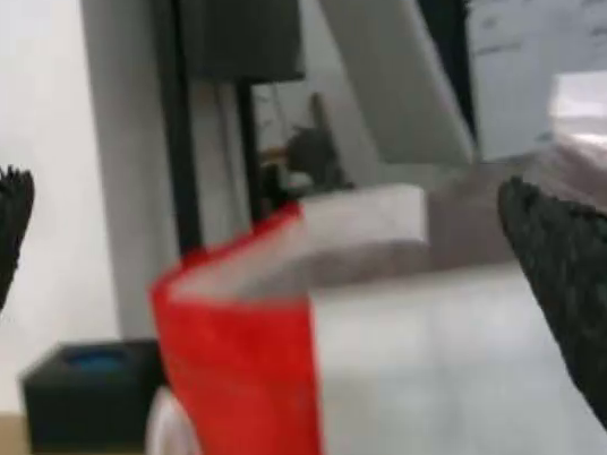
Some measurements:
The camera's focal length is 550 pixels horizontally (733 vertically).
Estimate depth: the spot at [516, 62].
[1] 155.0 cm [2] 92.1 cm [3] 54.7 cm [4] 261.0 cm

[4] 261.0 cm

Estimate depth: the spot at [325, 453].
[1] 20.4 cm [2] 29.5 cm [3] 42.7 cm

[1] 20.4 cm

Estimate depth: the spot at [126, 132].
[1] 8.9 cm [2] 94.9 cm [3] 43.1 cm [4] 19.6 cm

[2] 94.9 cm

